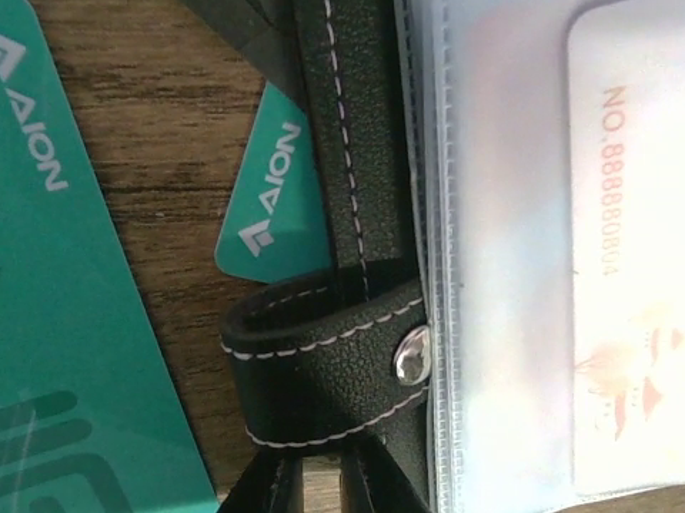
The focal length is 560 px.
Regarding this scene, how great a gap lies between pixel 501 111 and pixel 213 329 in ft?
0.161

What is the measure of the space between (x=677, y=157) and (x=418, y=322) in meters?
0.039

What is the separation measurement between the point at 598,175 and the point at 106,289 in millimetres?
66

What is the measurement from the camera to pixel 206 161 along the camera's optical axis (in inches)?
2.80

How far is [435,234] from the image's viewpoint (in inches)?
2.79

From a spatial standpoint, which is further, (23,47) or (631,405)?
(631,405)

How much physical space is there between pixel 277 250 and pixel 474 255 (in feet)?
0.088

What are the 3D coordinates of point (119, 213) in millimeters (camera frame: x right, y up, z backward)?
(-29, 6, -71)

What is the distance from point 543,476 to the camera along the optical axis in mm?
95

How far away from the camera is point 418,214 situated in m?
0.072

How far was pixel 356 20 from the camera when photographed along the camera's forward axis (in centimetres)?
6.4

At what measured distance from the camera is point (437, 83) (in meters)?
0.063

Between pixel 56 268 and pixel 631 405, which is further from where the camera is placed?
pixel 631 405

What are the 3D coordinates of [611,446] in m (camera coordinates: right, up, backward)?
(0.045, -0.032, -0.096)

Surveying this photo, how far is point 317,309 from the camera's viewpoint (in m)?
0.079

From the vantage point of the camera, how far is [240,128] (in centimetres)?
7.0

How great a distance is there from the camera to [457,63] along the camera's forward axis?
0.062m

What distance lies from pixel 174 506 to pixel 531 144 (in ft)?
0.259

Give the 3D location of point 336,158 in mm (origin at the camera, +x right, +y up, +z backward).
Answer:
(-1, 12, -70)

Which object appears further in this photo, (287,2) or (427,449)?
(427,449)
